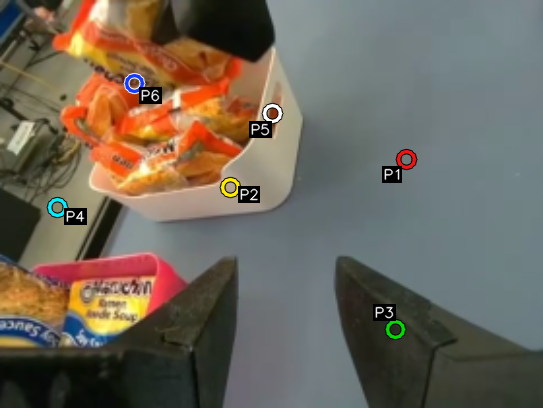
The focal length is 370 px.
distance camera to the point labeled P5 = 31.6 centimetres
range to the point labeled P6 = 32.8 centimetres
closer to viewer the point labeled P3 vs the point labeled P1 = the point labeled P3
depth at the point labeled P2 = 29.9 centimetres
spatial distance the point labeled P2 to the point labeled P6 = 13.6 centimetres
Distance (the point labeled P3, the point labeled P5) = 26.6 centimetres
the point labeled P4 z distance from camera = 226.7 centimetres
